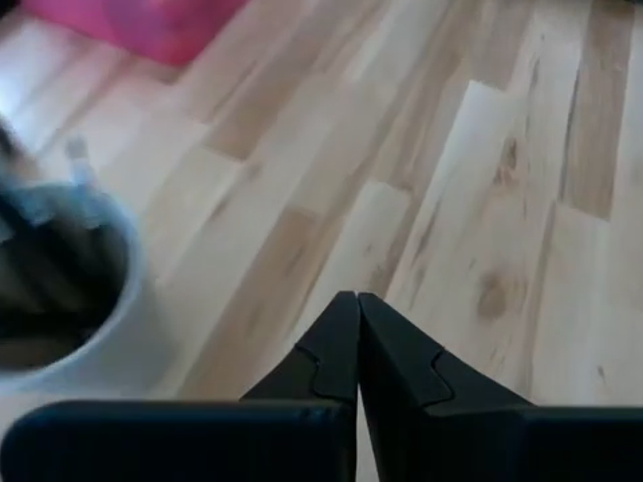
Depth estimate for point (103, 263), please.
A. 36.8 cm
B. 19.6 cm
B.
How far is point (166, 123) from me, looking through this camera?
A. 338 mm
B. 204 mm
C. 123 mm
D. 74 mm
A.
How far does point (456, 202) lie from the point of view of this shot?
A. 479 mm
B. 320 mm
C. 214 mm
B.
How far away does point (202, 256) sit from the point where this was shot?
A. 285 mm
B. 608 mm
A.
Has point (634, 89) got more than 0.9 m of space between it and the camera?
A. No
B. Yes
A.
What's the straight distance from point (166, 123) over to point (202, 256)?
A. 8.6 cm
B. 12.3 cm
B.
